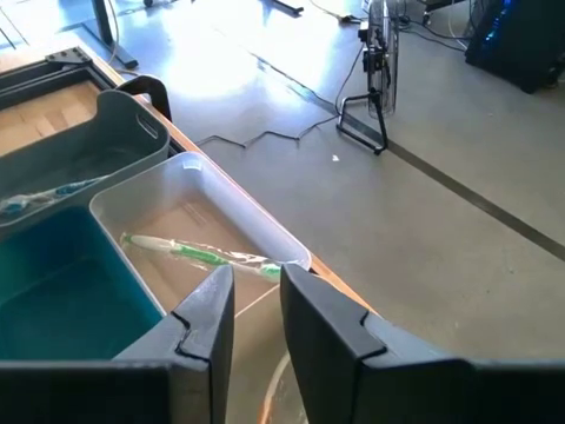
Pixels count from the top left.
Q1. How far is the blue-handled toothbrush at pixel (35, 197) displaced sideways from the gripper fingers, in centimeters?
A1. 23.1 cm left

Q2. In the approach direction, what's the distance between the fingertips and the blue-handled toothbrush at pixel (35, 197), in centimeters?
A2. Approx. 31.6 cm

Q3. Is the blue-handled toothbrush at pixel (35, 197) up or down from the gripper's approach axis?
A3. Down

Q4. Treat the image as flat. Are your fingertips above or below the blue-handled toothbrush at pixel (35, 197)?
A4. Below

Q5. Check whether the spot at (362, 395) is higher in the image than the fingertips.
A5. No

